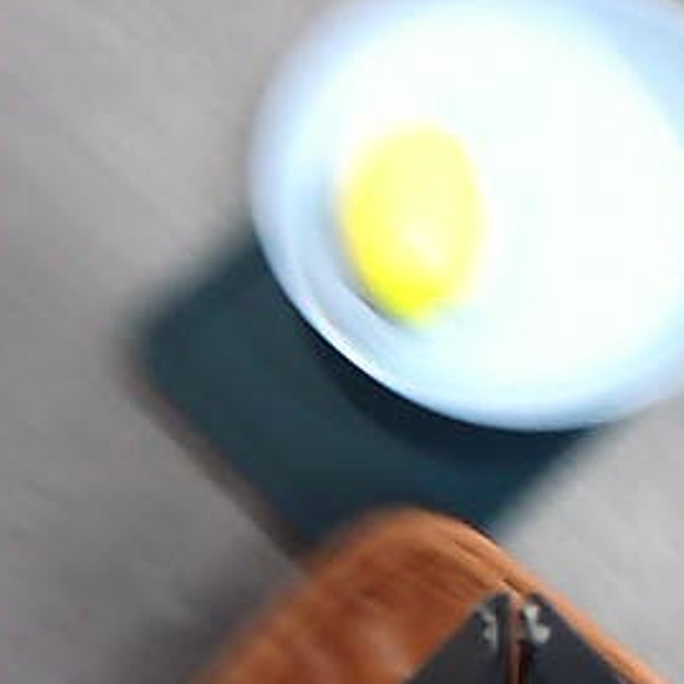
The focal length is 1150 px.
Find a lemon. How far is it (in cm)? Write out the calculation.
Position in the image: (408, 197)
Edge pixels: (391, 135), (436, 315)
Size in pixels = sqrt((436 - 391)**2 + (315 - 135)**2) = 186 px
Real size ~ 7.0 cm
Depth = focal length * real size / size in pixels = 1150 * 7.0 / 186 = 43.3 cm
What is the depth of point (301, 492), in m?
0.44
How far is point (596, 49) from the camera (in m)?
0.52
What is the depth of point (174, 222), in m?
0.49
